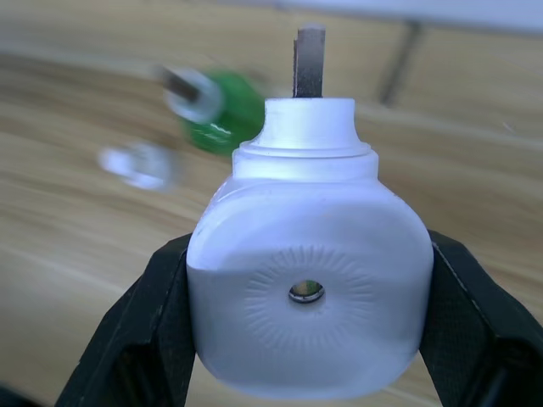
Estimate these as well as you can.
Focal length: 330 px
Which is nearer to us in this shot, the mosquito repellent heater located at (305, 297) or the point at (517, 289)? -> The mosquito repellent heater located at (305, 297).
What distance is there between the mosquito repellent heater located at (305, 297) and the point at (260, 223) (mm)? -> 23 mm.
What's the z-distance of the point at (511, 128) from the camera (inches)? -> 6.4 in.
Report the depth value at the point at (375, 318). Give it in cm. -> 7.7 cm.
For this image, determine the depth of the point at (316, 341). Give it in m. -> 0.080 m.
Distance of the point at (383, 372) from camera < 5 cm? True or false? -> False.
